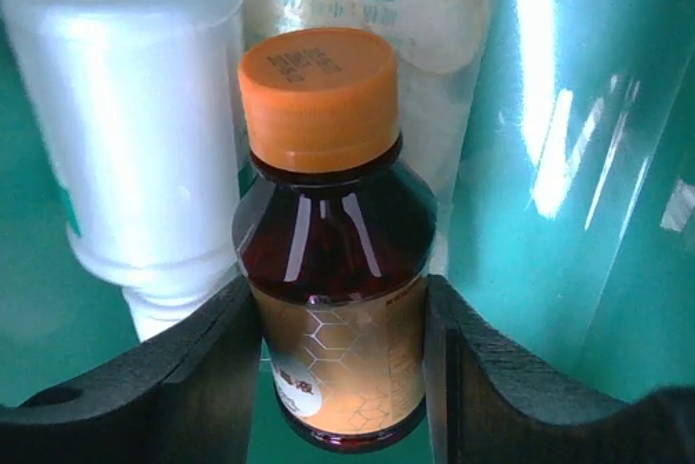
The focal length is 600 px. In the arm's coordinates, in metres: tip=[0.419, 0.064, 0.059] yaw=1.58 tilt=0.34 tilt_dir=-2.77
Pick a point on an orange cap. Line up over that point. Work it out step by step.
Orange cap: pixel (317, 73)
Going straight down, the gripper lands at: (343, 285)
Error right in the image ≈ 0.002 m
Error up in the image ≈ 0.064 m
Image right, in the arm's axes = (cos(yaw), sin(yaw)) = (cos(1.58), sin(1.58)) = (-0.009, 1.000)
Image up, in the arm's axes = (-sin(yaw), cos(yaw)) = (-1.000, -0.009)
Move = error right × image right + error up × image up = 0.002 × (-0.009, 1.000) + 0.064 × (-1.000, -0.009) = (-0.064, 0.001) m
Goal = tip + move = (0.419, 0.064) + (-0.064, 0.001) = (0.355, 0.065) m
Length of the move = √((-0.064)² + 0.001²) = 0.064 m
Lined up before moving (within 0.02 m)? 0.064 ≥ 0.02, so no
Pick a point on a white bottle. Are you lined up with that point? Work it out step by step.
White bottle: pixel (117, 7)
Going straight down, the gripper lands at: (343, 285)
Error right in the image ≈ -0.033 m
Error up in the image ≈ 0.072 m
Image right, in the arm's axes = (cos(yaw), sin(yaw)) = (cos(1.58), sin(1.58)) = (-0.009, 1.000)
Image up, in the arm's axes = (-sin(yaw), cos(yaw)) = (-1.000, -0.009)
Move = error right × image right + error up × image up = -0.033 × (-0.009, 1.000) + 0.072 × (-1.000, -0.009) = (-0.072, -0.034) m
Goal = tip + move = (0.419, 0.064) + (-0.072, -0.034) = (0.347, 0.030) m
Length of the move = √((-0.072)² + (-0.034)²) = 0.080 m
Lined up (within 0.02 m)? 0.080 ≥ 0.02, so no
